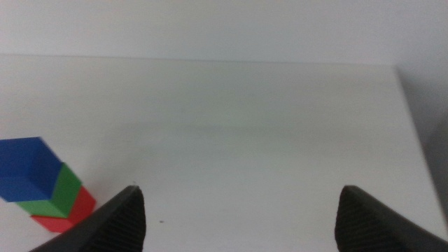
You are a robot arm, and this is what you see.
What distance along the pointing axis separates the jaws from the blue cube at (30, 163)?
About 0.185 m
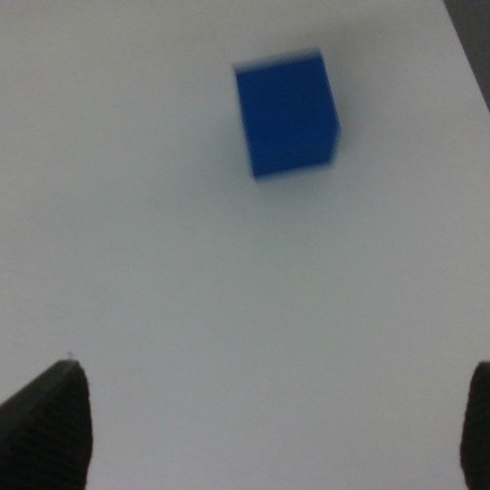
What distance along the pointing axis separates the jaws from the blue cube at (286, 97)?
About 0.237 m
